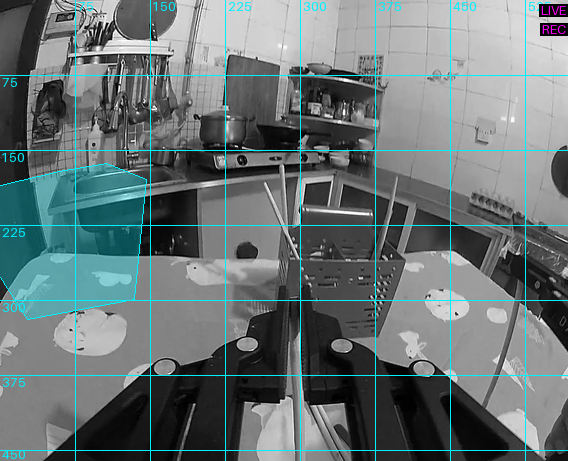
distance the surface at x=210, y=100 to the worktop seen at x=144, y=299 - 1441 mm.
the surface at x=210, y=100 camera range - 1452 mm.
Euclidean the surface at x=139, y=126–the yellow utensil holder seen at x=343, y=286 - 1374 mm.
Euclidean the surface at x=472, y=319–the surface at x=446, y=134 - 1601 mm.
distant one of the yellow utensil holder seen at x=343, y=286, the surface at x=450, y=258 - The surface at x=450, y=258.
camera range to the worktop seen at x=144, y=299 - 361 mm.
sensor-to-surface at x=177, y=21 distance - 1075 mm.
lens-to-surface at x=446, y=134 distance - 1500 mm.
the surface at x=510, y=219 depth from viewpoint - 1090 mm.
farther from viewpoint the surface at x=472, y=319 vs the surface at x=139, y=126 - The surface at x=139, y=126.
